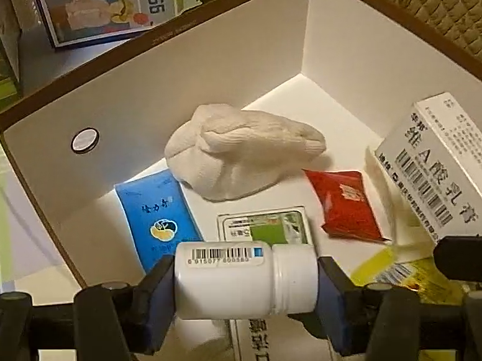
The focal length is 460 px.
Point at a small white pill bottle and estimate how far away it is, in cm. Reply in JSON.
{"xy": [221, 280], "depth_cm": 13.4}
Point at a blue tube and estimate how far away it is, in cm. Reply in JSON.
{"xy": [155, 206], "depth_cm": 31.2}
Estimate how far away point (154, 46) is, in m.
0.265
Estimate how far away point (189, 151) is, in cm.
29.7
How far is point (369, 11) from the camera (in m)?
0.296
